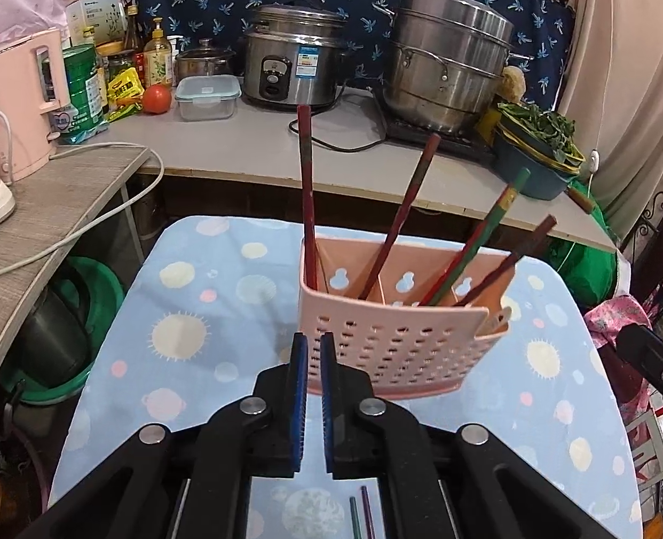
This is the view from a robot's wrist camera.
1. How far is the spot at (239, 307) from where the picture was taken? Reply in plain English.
In camera coordinates, the spot at (239, 307) has a depth of 14.4 in.
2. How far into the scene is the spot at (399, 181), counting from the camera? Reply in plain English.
In camera coordinates, the spot at (399, 181) has a depth of 22.0 in.
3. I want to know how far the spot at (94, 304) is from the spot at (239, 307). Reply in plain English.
distance from the spot at (94, 304) to the spot at (239, 307) is roughly 16.5 in
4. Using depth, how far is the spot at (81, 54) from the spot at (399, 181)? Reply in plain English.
The estimated distance from the spot at (399, 181) to the spot at (81, 54) is 26.7 in.
